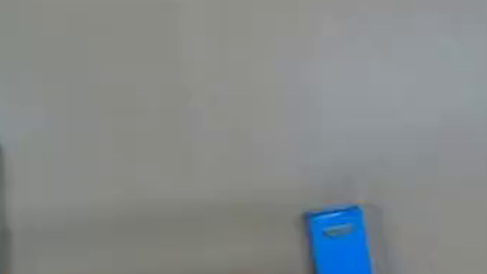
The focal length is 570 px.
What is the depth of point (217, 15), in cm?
56.8
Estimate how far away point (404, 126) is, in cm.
57.4
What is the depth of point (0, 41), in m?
0.566
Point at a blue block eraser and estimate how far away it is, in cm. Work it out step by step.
Position in the image: (337, 229)
Opposite edges: (315, 269), (371, 259)
Apparent size = sqrt((371 - 315)^2 + (269 - 259)^2) = 57 px
Actual size ≈ 5.5 cm
Depth = focal length * actual size / apparent size = 570 * 5.5 / 57 = 55.0 cm
